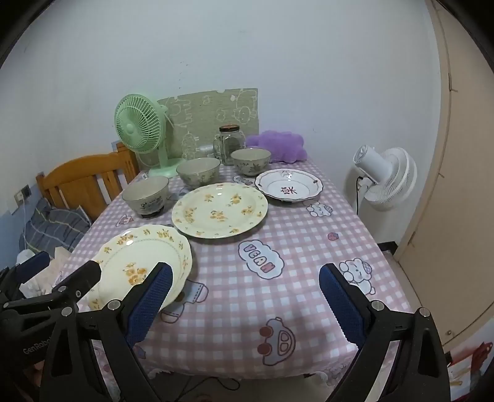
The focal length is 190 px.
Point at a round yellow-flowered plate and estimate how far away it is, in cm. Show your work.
Pixel: (223, 210)
Opposite edges: (172, 216), (267, 205)
Span in pixels = sqrt((267 - 172)^2 + (216 - 205)^2) = 96 px
Physical span ≈ 20.2 cm
Depth = focal length * physical span / span in pixels = 190 * 20.2 / 96 = 40.0 cm
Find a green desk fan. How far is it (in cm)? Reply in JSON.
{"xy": [141, 117], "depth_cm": 45.8}
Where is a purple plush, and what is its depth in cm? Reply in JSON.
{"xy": [285, 147], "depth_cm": 64.7}
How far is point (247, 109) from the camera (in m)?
0.662
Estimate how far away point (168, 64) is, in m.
0.531
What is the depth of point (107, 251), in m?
0.301
